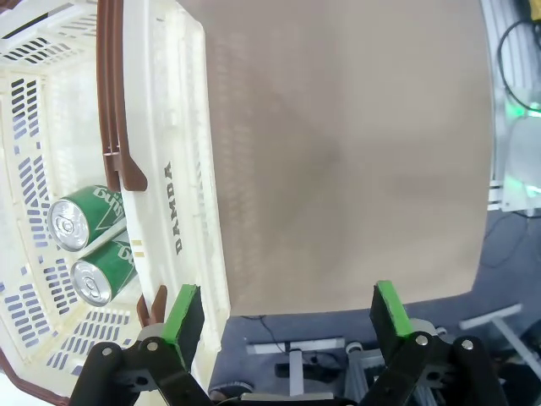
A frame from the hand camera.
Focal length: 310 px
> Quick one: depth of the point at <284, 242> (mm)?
375 millimetres
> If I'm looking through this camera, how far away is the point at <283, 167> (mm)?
348 millimetres
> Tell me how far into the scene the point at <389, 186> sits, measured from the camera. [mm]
349 millimetres
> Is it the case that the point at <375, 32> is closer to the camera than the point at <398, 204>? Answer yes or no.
yes
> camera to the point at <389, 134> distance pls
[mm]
331 millimetres
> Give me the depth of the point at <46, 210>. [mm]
345 millimetres
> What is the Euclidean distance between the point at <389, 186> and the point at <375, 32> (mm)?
184 millimetres
